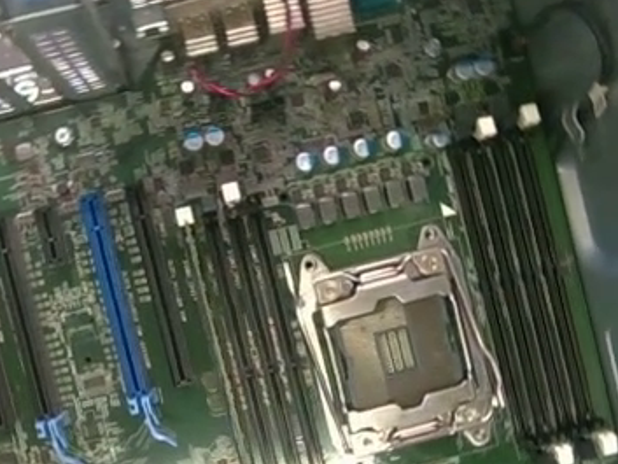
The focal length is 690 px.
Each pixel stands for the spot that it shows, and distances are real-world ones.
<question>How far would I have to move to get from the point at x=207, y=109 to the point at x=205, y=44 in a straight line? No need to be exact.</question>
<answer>3 centimetres</answer>
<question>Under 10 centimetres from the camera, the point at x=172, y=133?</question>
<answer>No</answer>
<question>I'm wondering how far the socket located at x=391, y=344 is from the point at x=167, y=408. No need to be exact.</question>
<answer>11 centimetres</answer>
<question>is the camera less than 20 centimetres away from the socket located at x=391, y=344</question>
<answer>No</answer>
